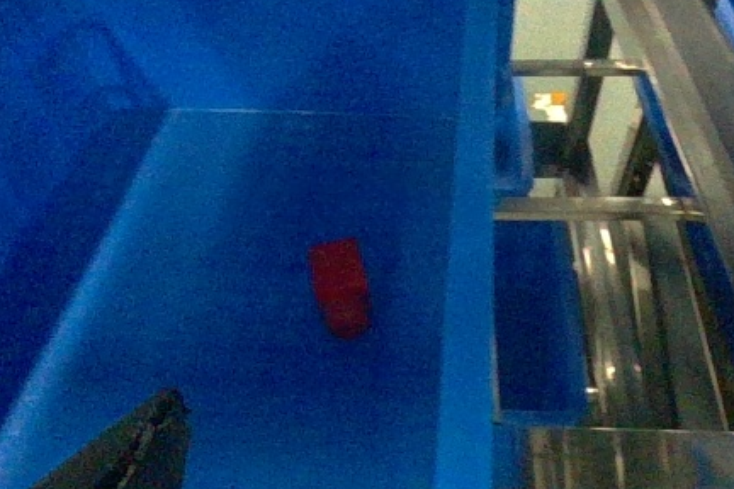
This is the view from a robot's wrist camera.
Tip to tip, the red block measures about 2.3 inches.
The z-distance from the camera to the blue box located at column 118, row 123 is 21.6 inches.
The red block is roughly 1.2 inches across.
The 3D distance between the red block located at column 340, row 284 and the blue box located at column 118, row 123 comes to 11.0 inches.
